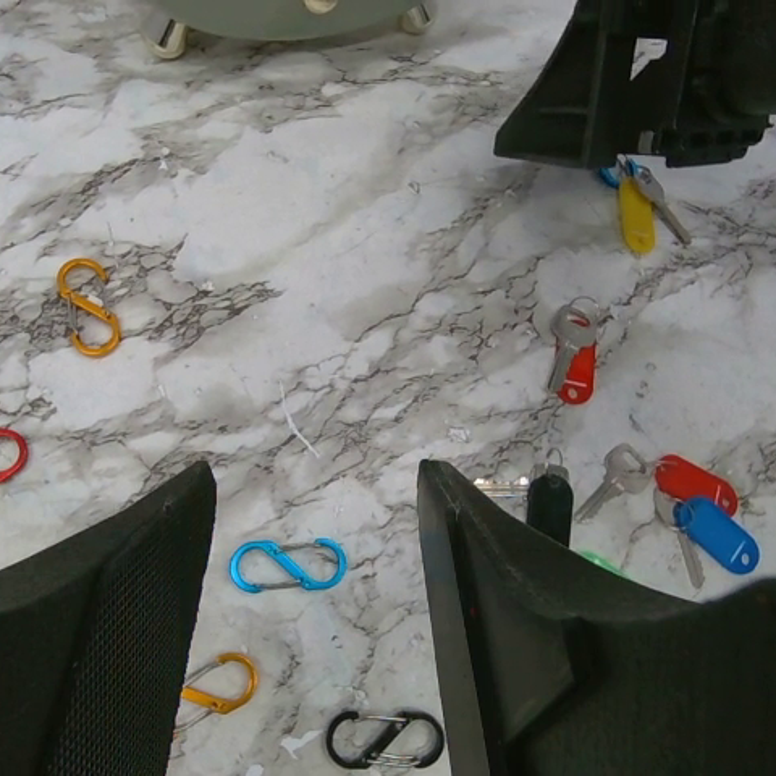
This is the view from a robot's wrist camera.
The fingertips would draw even with the keys after a forward move of nine centimetres.
Compared with the fingertips, the keys sit off to the side by nineteen centimetres right.
From the fingertips, the distance to the blue S-clip comes to fifteen centimetres.
